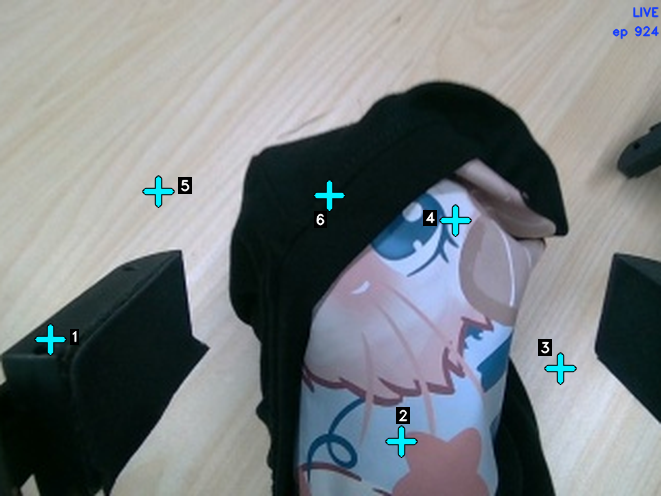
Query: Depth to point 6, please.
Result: Approximately 12.2 cm
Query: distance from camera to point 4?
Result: Approximately 11.7 cm
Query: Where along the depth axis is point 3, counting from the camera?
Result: Approximately 18.5 cm
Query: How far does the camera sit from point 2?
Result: Approximately 10.3 cm
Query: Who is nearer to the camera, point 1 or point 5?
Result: Point 1
